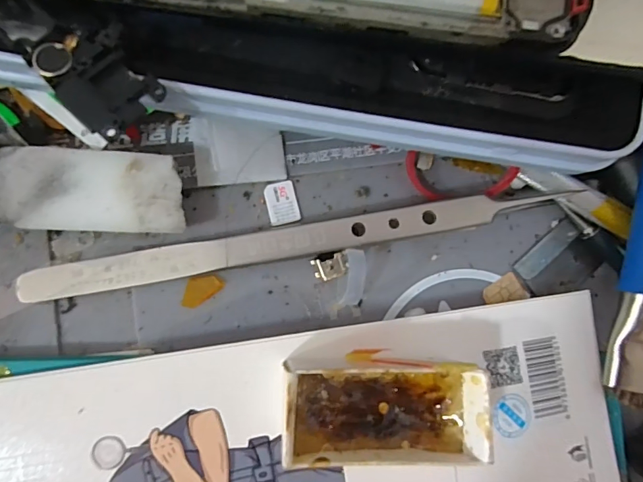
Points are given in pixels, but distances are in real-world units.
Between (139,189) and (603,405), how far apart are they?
0.467 feet

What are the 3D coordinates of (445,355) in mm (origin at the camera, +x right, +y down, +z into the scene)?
(33, 31, 115)

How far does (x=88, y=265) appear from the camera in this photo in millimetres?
107

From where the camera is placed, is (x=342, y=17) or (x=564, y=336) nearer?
(x=342, y=17)

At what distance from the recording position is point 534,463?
0.386 feet

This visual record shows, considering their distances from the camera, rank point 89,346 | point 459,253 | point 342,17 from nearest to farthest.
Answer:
point 342,17
point 89,346
point 459,253

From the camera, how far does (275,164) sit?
0.390ft

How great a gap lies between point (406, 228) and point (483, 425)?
0.052 metres

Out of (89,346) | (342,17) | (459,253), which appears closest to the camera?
(342,17)

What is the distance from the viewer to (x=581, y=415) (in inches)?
4.82

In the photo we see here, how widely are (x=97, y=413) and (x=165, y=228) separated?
0.159ft

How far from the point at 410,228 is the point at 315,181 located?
0.032m

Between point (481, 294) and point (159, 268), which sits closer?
point (159, 268)

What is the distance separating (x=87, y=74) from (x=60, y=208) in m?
0.035

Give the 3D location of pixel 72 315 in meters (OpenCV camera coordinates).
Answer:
(-0.068, 0.020, 0.108)

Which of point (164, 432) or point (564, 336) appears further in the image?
point (564, 336)

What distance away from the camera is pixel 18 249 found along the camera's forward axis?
4.15 inches

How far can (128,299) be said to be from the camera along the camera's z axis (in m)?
0.110

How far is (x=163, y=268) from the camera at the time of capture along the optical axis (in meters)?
0.109

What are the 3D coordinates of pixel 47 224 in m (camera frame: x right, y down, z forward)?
(-0.068, -0.004, 0.098)

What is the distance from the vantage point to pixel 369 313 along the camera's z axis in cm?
12.3

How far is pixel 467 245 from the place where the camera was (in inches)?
5.15

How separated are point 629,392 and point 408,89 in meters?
0.103
